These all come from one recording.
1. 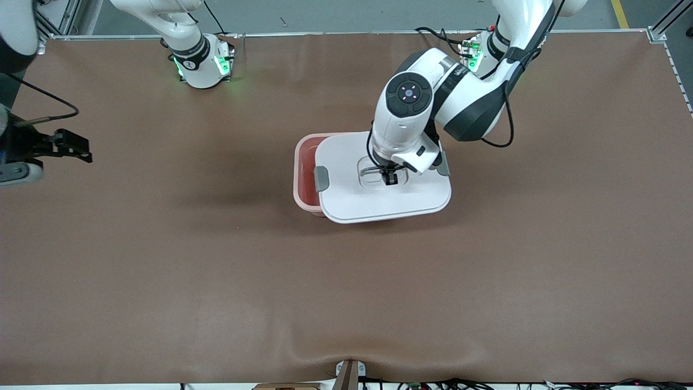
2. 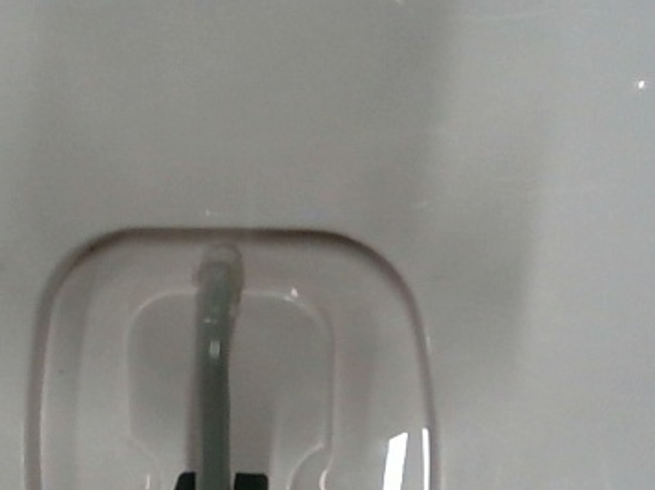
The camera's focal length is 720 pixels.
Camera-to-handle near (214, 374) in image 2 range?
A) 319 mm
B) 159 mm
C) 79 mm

B) 159 mm

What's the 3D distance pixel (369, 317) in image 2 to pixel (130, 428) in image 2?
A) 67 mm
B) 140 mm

A) 67 mm

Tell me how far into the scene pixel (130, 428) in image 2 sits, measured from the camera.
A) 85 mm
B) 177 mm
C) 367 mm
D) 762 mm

B) 177 mm

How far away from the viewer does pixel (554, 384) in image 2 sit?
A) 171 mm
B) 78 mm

A) 171 mm

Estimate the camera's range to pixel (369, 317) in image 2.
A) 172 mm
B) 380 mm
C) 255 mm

A) 172 mm

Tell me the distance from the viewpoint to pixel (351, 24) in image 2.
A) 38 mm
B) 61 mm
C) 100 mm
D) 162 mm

D) 162 mm

